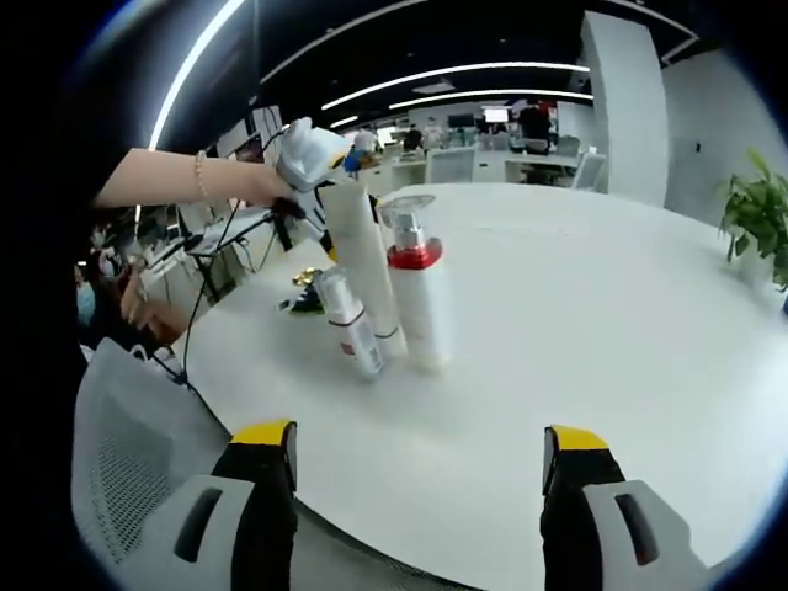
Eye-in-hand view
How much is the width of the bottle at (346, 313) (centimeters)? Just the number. 3.2
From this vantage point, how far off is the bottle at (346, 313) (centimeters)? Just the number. 20.5
